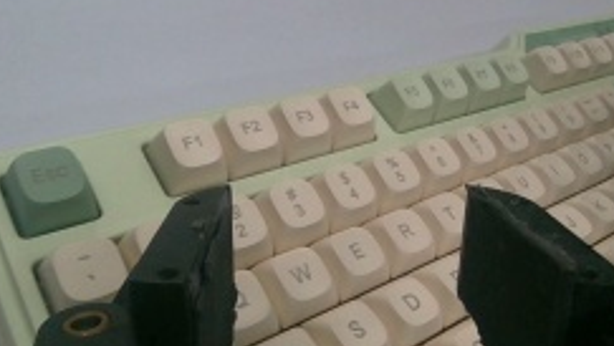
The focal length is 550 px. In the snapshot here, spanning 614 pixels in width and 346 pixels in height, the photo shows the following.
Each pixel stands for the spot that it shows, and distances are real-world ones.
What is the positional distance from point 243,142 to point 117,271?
5.3 cm

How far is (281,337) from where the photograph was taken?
126 mm

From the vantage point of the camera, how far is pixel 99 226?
0.135 metres

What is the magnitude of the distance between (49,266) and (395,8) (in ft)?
0.845

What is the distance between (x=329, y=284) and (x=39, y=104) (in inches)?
5.08

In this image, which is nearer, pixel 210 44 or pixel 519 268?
pixel 519 268

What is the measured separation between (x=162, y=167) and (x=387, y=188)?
6.5cm

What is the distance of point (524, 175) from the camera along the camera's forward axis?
19.2 centimetres

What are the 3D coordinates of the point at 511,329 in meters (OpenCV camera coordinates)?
(0.032, 0.024, 0.084)

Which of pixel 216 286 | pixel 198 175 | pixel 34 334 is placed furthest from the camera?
pixel 198 175

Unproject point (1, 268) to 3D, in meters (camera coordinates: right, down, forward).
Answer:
(-0.070, 0.022, 0.121)

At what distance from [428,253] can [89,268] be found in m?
0.093

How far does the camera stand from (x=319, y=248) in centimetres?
14.7

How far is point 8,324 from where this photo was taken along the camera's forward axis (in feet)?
0.376

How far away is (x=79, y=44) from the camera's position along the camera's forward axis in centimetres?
22.6

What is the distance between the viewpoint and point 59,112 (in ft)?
0.649

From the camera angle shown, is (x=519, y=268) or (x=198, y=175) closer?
(x=519, y=268)

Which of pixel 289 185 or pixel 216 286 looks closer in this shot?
pixel 216 286

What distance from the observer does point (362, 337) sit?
0.131m

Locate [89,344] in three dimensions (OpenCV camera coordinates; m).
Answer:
(-0.026, 0.021, 0.064)

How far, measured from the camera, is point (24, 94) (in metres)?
0.199

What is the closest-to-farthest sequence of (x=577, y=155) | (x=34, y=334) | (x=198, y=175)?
(x=34, y=334) → (x=198, y=175) → (x=577, y=155)
